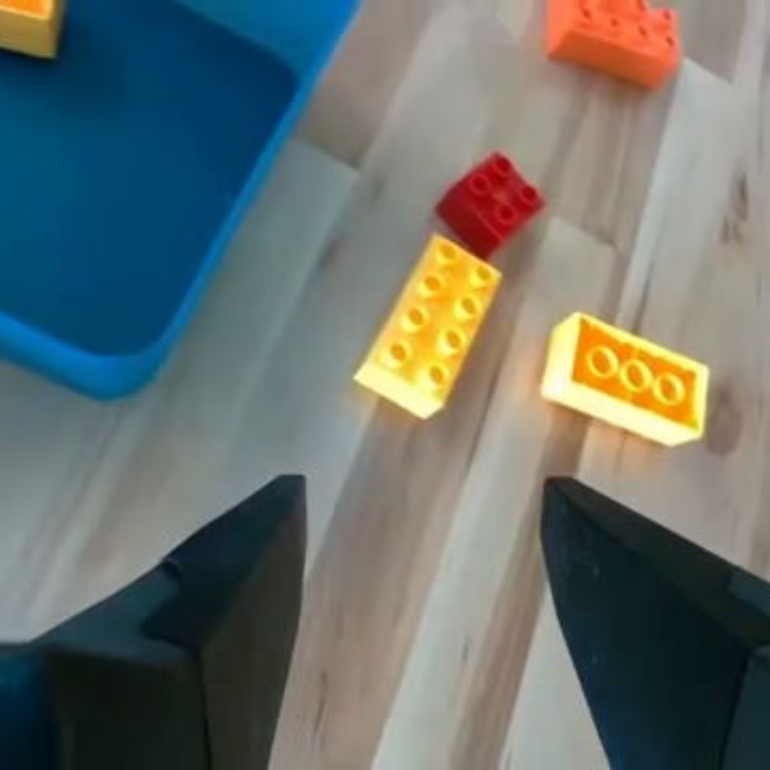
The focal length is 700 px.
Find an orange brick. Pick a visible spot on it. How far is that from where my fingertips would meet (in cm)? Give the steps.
Where the fingertips would meet: pixel (437, 512), depth ≈ 11.0 cm
Orange brick: pixel (612, 35), depth ≈ 33.5 cm
Ahead = object depth - fingertip depth = 33.5 - 11.0 = 22.5 cm
Right of the fingertips ≈ 10.7 cm
Down from the fingertips ≈ -19.3 cm
Total distance = √(ahead² + right² + down²) = √(22.5² + 10.7² + (-19.3)²) = 31.5 cm
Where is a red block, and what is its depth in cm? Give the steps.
Location: (488, 204)
Opposite edges: (464, 178), (515, 233)
Span in the image = √((515 - 464)² + (233 - 178)²) = 75 px
True span ≈ 3.0 cm
Depth = focal length × true span / span in the image = 700 × 3.0 / 75 = 28.0 cm
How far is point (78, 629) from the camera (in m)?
0.062
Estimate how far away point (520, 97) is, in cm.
33.0
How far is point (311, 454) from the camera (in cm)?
25.0
